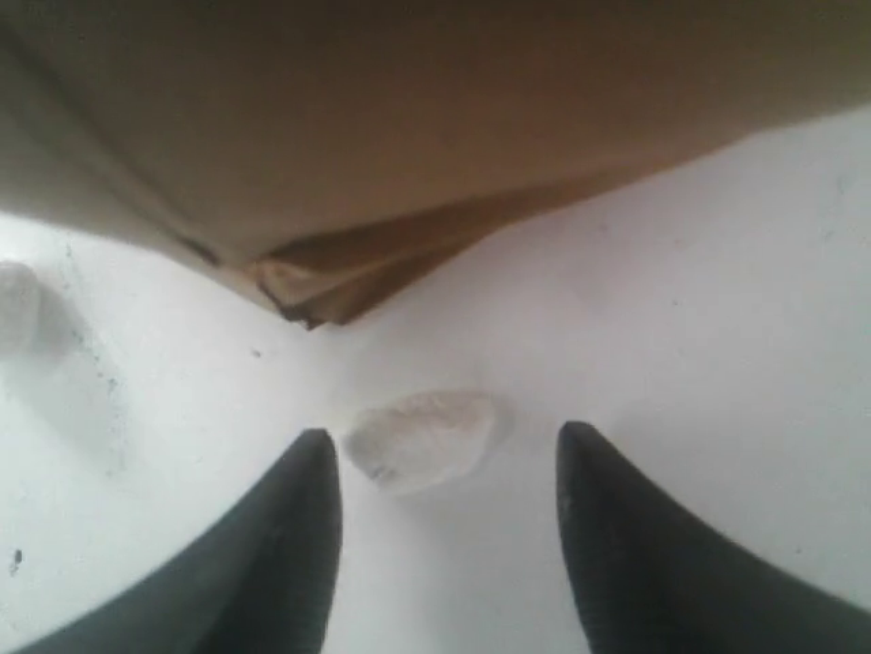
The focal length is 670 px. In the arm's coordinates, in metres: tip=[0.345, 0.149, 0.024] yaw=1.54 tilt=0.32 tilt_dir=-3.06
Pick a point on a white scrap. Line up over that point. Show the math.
White scrap: at (417, 440)
Spot straight below the gripper: (432, 451)
Offset right in the image ≈ -0.003 m
Offset up in the image ≈ 0.002 m
Image right, in the arm's axes = (cos(yaw), sin(yaw)) = (cos(1.54), sin(1.54)) = (0.031, 1.000)
Image up, in the arm's axes = (-sin(yaw), cos(yaw)) = (-1.000, 0.031)
Move = offset right · image right + offset up · image up = -0.003 · (0.031, 1.000) + 0.002 · (-1.000, 0.031) = (-0.002, -0.003) m
Target = tip + move = (0.345, 0.149) + (-0.002, -0.003) = (0.343, 0.146) m
Distance to move = √((-0.002)² + (-0.003)²) = 0.004 m
Already lined up (within 0.02 m)? 0.004 < 0.02, so yes
